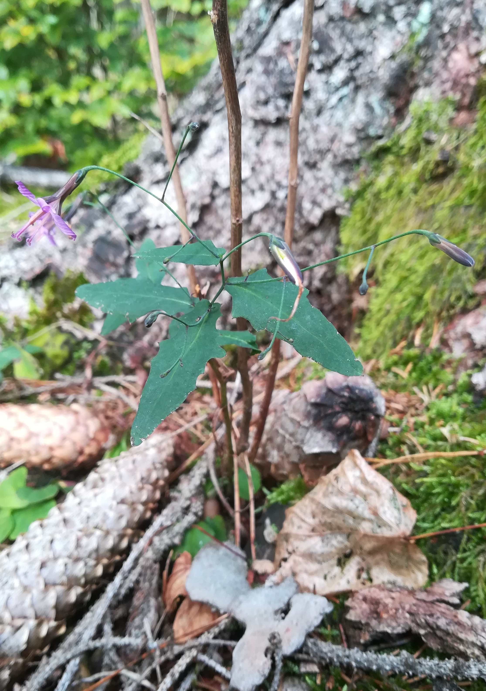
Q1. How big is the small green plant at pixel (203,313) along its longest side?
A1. 14.4 centimeters

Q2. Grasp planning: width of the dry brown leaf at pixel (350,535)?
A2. 5.1 centimeters

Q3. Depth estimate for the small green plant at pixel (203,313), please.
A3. 15.3 centimeters

